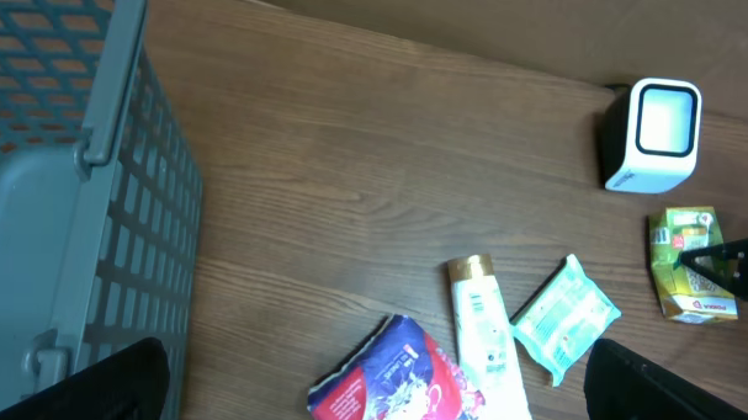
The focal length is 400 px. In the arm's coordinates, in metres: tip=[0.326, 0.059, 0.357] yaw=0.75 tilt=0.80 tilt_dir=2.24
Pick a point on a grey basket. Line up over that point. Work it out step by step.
Grey basket: at (88, 177)
Where the gripper would land: (338, 360)
Gap right in the picture ~ -0.135 m
Gap up in the picture ~ 0.086 m
Picture right, in the arm's axes = (cos(yaw), sin(yaw)) = (cos(0.75), sin(0.75)) = (0.732, 0.682)
Picture up, in the arm's axes = (-sin(yaw), cos(yaw)) = (-0.682, 0.732)
Move = gap right * picture right + gap up * picture up = -0.135 * (0.732, 0.682) + 0.086 * (-0.682, 0.732) = (-0.157, -0.029) m
New position = tip + move = (0.326, 0.059) + (-0.157, -0.029) = (0.169, 0.030) m
Distance to move = sqrt((-0.157)**2 + (-0.029)**2) = 0.160 m
Lined up before moving (within 0.02 m)? 0.160 >= 0.02, so no
